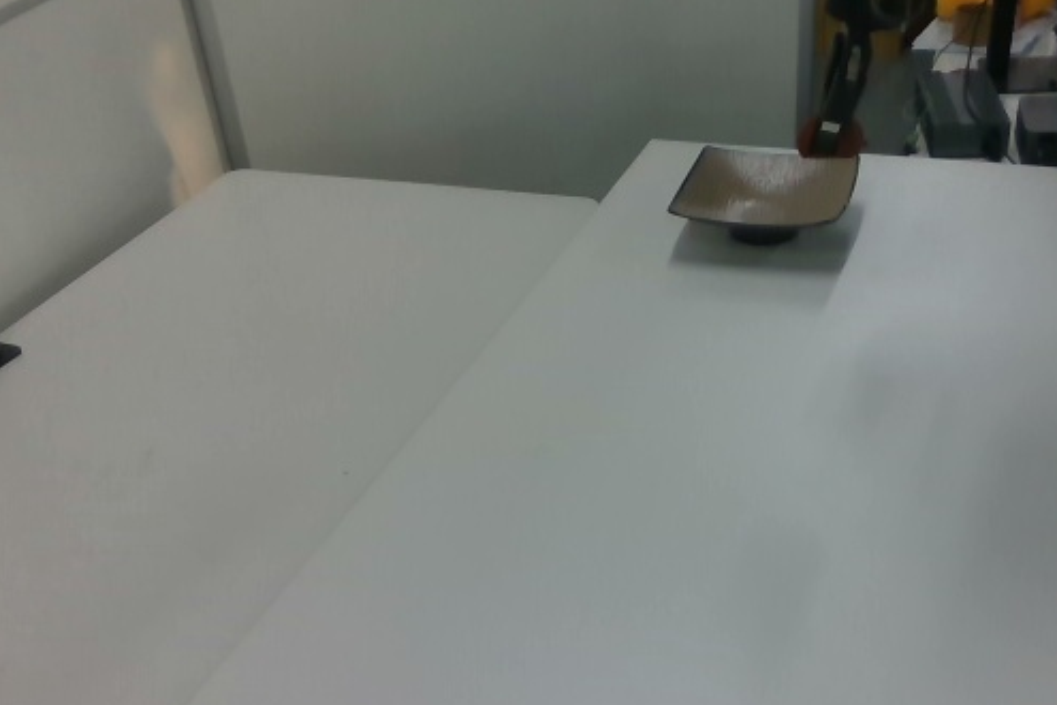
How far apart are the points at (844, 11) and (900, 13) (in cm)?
5.0
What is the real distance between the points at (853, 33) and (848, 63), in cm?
2.6
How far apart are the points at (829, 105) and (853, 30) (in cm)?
6.8
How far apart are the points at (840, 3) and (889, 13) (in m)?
0.045
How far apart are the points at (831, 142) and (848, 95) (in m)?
0.066
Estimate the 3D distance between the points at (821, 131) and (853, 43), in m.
0.098
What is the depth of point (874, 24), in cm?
116.5
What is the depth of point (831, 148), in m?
1.257
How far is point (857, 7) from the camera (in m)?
1.159
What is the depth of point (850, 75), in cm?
117.2
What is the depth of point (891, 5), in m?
1.156
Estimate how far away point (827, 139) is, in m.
1.254
